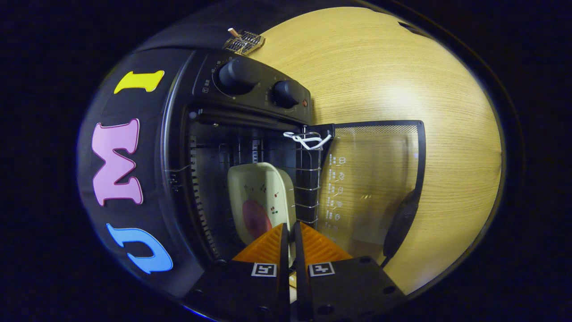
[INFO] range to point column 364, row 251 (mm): 176
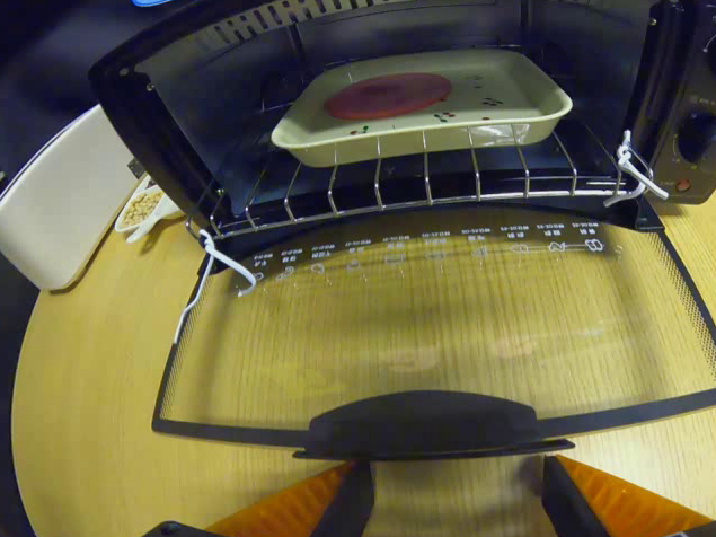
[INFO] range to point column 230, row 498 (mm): 152
